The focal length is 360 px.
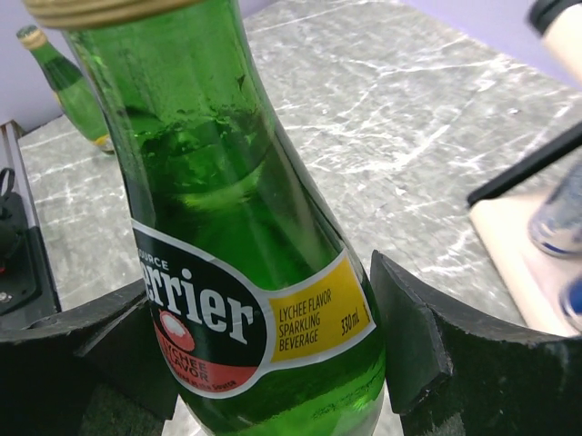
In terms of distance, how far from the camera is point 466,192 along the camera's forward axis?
42.0cm

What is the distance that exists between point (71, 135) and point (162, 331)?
64.7 cm

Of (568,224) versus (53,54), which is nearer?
(568,224)

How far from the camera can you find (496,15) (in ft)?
1.698

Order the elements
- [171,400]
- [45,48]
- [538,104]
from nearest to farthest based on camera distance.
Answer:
[171,400], [45,48], [538,104]

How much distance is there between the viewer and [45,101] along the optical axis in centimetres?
64.9

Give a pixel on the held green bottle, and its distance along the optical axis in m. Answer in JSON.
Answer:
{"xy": [245, 272], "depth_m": 0.067}

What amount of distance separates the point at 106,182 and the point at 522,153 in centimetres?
56.8

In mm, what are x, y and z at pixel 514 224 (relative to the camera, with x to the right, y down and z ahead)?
(220, 9, 360)

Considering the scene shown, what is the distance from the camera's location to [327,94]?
54.8 centimetres

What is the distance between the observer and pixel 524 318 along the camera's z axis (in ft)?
1.091

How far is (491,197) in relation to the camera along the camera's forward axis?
1.257 ft

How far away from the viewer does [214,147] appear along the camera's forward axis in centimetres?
6.2

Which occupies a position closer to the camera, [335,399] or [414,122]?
[335,399]

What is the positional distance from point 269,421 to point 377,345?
0.036m

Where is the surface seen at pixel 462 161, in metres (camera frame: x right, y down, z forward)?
(0.205, -0.069, 0.444)

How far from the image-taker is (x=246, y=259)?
6.7 centimetres

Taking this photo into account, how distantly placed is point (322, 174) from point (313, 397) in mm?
398

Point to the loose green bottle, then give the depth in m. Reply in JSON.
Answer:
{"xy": [68, 86], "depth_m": 0.463}
